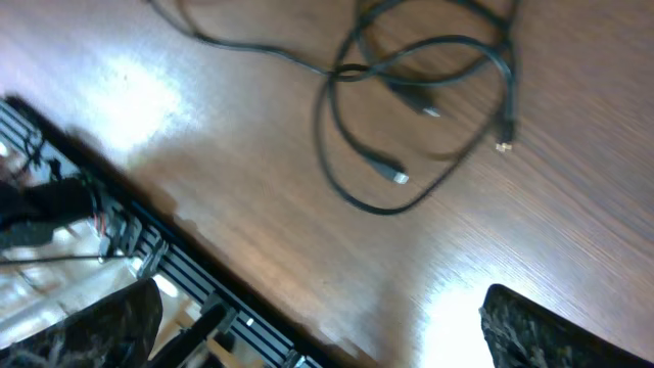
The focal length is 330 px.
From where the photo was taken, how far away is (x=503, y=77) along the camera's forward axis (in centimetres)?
27.6

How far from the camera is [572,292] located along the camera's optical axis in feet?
0.988

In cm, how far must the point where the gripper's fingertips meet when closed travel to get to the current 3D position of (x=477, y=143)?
25.4

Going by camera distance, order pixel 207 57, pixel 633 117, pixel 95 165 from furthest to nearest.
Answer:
pixel 95 165 > pixel 207 57 > pixel 633 117

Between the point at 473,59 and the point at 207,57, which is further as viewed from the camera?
the point at 207,57

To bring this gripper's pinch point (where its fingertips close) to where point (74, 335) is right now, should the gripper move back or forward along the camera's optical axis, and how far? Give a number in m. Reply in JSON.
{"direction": "back", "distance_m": 0.031}

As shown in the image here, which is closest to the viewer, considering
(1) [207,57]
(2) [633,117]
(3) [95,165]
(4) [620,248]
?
(2) [633,117]

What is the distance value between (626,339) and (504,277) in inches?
4.40

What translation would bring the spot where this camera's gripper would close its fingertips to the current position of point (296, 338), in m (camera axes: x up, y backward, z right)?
(-0.167, -0.332, -0.035)

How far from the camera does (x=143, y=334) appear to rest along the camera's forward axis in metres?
0.086

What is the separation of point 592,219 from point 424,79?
0.613ft

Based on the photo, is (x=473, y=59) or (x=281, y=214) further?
(x=281, y=214)

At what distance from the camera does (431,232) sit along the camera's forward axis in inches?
13.12

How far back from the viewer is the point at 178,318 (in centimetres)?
48.0

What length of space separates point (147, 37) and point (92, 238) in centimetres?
31.0

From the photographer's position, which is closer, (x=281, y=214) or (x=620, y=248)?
(x=620, y=248)

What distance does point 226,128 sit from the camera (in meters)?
0.386

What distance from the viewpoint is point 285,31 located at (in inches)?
13.03

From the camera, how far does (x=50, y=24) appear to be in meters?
0.441

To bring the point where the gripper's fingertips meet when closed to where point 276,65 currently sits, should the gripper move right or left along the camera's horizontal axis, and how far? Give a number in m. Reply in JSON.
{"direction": "left", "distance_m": 0.049}

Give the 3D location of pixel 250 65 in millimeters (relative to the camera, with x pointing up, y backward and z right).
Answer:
(125, -354, -78)

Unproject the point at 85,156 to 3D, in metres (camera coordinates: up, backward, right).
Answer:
(0.038, -0.482, -0.350)

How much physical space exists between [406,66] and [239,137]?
0.198 meters

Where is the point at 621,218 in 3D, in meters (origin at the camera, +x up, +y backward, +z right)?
(-0.030, -0.273, 0.247)

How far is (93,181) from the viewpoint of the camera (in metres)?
0.453

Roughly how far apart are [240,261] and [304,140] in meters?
0.189

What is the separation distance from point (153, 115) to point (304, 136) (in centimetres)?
20.9
